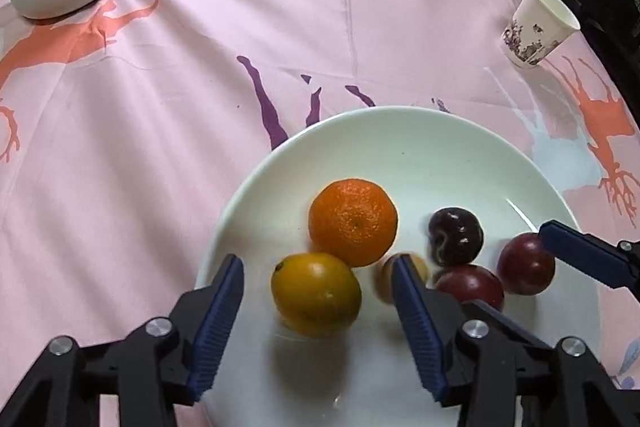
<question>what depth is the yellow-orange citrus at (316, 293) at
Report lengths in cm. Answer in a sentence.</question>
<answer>From the lens, the yellow-orange citrus at (316, 293) is about 13.6 cm away.</answer>
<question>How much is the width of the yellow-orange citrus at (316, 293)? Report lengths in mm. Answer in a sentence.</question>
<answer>The yellow-orange citrus at (316, 293) is roughly 37 mm across.</answer>
